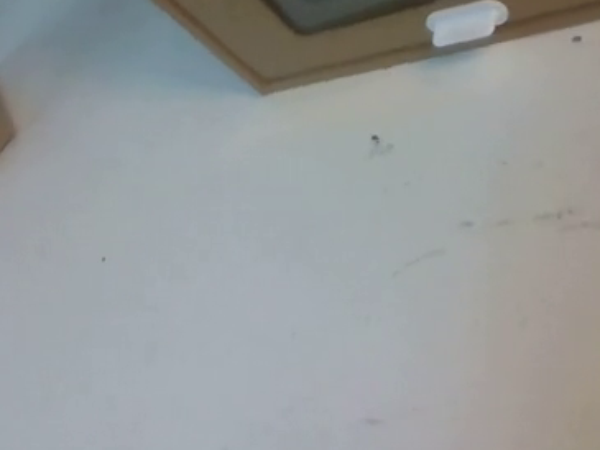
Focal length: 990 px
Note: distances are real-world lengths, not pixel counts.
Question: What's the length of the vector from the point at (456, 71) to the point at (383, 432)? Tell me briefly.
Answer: About 17.9 cm apart.

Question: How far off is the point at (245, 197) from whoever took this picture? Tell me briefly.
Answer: Maybe 52.5 cm.

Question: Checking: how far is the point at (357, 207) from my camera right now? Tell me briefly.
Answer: Maybe 46.5 cm.

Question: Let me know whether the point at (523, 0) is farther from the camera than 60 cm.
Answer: nope

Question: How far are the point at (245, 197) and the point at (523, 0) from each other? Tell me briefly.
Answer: Approximately 17.9 cm.

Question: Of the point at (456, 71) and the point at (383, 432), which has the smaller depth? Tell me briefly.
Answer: Looks like the point at (383, 432).

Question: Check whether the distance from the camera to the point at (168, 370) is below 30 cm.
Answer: nope

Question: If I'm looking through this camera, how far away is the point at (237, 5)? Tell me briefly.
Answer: Its depth is about 50.2 cm.

